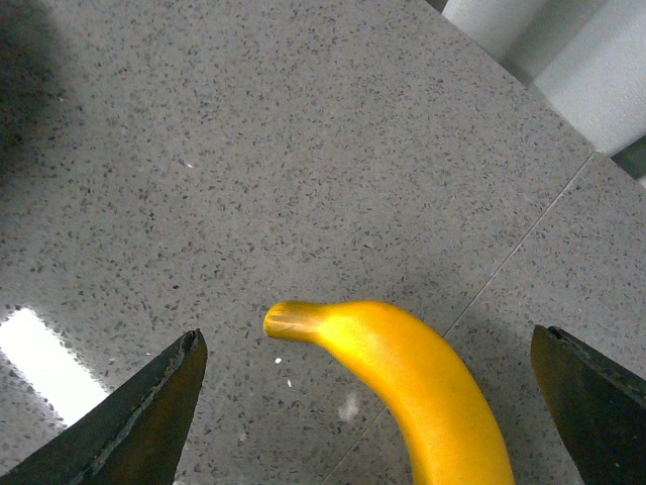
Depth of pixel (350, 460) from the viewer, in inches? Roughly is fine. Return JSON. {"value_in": 7}
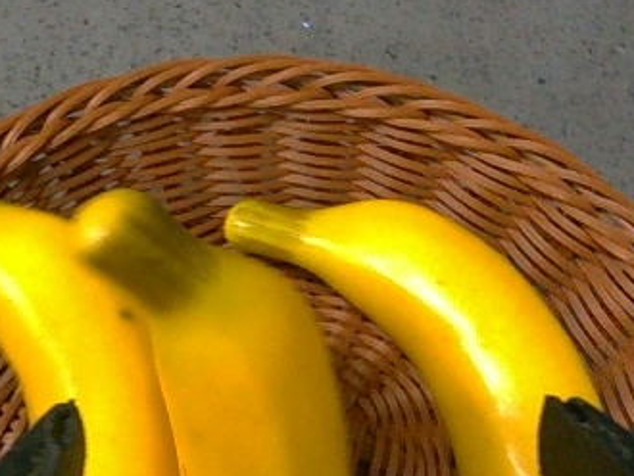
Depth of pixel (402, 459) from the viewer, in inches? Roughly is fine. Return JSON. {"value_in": 9}
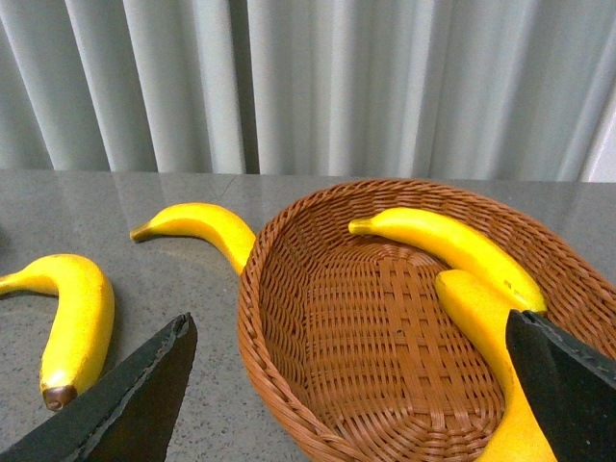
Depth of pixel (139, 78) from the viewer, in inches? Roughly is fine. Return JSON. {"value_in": 24}
